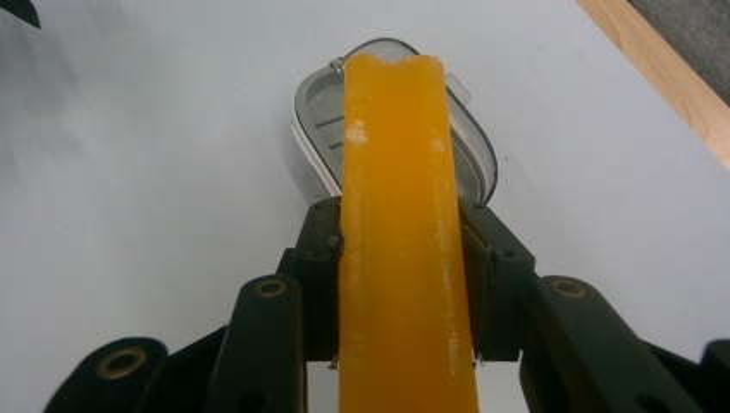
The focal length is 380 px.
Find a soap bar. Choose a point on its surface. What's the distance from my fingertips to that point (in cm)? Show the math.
Where the fingertips would meet: at (394, 228), depth ≈ 11.2 cm
Soap bar: at (407, 362), depth ≈ 7.6 cm
Ahead = object depth − fingertip depth = 7.6 − 11.2 = -3.6 cm
Right of the fingertips ≈ 0.0 cm
Down from the fingertips ≈ 2.5 cm
Straight-line distance = √(ahead² + right² + down²) = √((-3.6)² + 0.0² + 2.5²) = 4.4 cm
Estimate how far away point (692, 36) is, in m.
1.093
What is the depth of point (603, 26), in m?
0.309
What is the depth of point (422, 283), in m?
0.081
